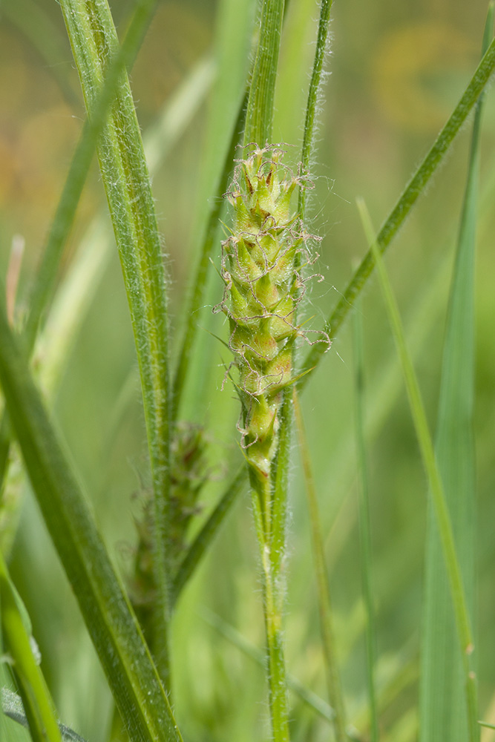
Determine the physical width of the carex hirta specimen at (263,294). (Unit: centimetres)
About 0.6 centimetres.

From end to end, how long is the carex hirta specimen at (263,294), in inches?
Around 0.9 inches, longest side.

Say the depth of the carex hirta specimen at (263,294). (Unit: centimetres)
Maybe 6.8 centimetres.

